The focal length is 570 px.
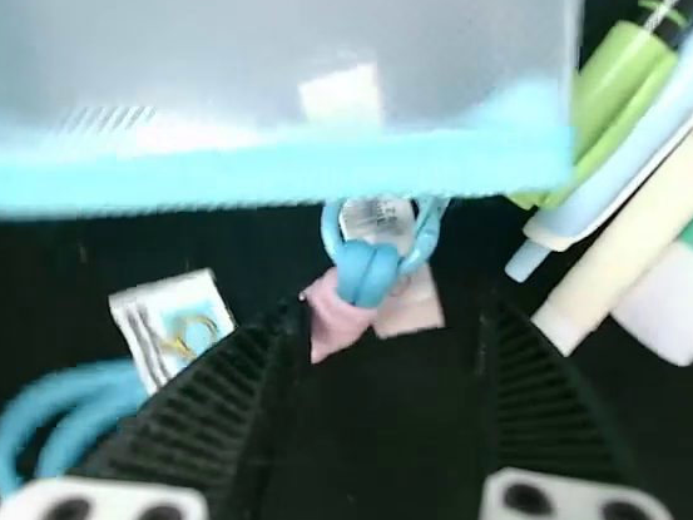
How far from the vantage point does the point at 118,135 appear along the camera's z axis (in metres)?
0.134

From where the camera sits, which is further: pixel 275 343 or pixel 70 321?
pixel 70 321

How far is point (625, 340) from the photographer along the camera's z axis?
14.2cm

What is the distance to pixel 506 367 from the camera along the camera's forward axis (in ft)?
0.344

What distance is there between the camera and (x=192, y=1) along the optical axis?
12.2cm

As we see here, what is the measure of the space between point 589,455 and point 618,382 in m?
0.069

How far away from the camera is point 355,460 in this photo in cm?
16.2

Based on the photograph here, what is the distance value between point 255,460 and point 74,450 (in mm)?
95

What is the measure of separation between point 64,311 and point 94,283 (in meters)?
0.013

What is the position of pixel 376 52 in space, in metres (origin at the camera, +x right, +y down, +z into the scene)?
(0.007, -0.045, 0.123)

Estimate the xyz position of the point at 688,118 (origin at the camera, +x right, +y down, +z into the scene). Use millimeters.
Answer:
(68, -28, 112)

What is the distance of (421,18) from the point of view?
11.9cm

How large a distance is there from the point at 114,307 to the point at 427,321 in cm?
8.3

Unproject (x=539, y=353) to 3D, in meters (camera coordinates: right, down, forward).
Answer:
(0.036, 0.018, 0.107)

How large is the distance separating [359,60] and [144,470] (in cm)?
9.0

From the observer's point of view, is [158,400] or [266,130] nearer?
[158,400]

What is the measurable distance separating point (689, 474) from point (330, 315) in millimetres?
110

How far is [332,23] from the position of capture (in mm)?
121

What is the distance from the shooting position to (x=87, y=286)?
150 millimetres

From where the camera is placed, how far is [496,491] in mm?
78
